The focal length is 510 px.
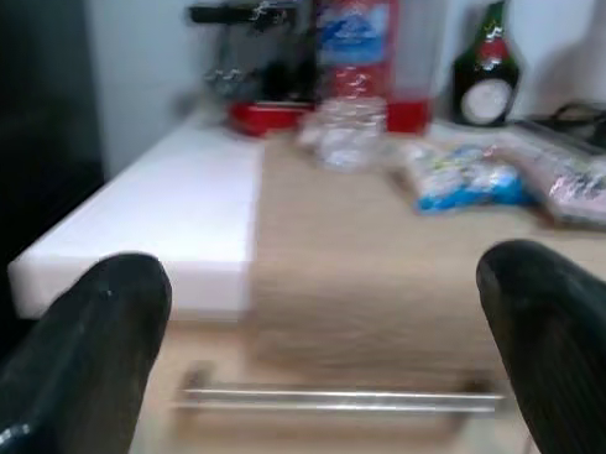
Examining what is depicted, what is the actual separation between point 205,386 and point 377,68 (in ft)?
1.05

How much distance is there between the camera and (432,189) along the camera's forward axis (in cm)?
39.3

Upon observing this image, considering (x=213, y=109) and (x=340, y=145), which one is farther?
(x=213, y=109)

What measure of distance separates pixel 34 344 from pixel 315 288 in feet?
0.81

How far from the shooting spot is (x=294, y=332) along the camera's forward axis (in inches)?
12.43

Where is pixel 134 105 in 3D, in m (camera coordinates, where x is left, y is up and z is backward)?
(0.291, 0.208, -0.849)

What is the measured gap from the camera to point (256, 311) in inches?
12.28

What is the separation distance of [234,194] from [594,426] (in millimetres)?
350

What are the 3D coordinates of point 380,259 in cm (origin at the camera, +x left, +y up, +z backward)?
(-4.7, -2.0, -31.0)

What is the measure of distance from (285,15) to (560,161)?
0.40m

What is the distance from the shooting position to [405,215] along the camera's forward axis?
0.37m

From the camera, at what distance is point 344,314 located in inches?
12.23

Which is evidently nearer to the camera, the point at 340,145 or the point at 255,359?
the point at 255,359

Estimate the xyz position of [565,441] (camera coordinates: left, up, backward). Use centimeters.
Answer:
(-3.7, -3.1, -7.3)

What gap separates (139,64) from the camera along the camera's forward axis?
82.9 centimetres

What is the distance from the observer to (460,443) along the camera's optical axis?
0.38 meters

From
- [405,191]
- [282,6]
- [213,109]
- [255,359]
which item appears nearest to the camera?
[255,359]

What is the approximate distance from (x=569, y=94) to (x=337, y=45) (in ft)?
1.30

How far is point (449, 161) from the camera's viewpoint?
1.429 feet

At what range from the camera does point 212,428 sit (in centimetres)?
37.1

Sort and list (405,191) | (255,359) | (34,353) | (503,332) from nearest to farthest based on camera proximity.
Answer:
(34,353)
(503,332)
(255,359)
(405,191)

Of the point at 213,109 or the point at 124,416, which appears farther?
the point at 213,109

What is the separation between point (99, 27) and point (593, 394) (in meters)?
0.91
